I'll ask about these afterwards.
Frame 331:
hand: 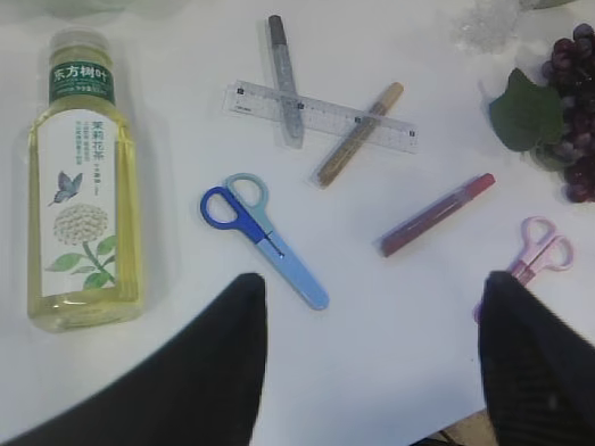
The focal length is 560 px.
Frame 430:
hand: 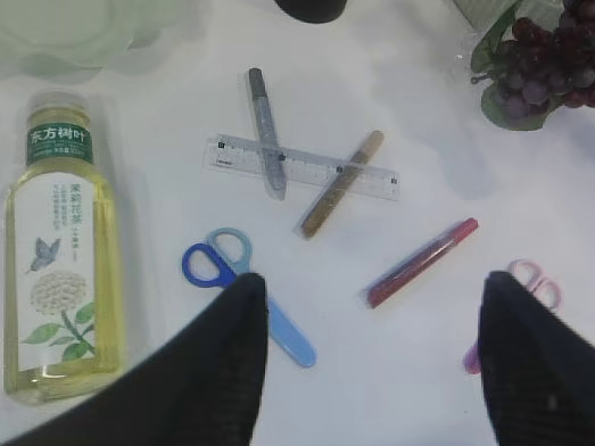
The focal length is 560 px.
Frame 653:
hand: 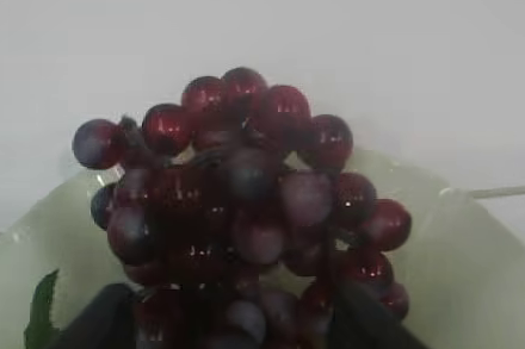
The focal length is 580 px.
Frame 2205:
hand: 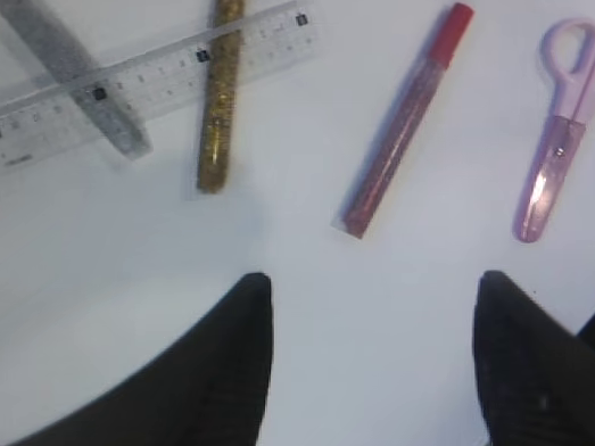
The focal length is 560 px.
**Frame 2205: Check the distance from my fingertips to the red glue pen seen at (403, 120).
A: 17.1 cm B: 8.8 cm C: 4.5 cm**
A

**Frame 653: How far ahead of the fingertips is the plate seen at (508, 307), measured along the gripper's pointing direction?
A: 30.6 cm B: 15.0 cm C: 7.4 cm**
C

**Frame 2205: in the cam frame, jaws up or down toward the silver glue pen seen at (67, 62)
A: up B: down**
A

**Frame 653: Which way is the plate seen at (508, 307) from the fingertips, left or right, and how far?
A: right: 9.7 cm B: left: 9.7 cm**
A

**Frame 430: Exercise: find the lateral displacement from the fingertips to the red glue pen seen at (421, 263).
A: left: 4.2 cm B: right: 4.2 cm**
B

